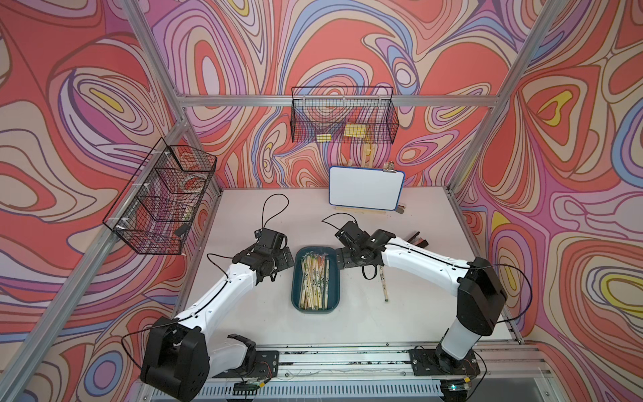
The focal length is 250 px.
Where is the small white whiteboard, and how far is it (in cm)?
(370, 188), 99.9 cm
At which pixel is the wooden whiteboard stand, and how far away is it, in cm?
(367, 156), 93.6 cm
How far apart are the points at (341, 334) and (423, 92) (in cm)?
91.9
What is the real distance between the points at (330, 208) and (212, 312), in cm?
72.8
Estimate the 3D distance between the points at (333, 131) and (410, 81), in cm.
33.9
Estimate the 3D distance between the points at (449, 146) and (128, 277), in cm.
128.0
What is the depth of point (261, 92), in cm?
91.2
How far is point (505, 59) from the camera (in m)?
0.823
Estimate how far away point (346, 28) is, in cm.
76.9
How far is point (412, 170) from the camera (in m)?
1.178
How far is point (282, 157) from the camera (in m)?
1.129
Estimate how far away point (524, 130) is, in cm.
81.0
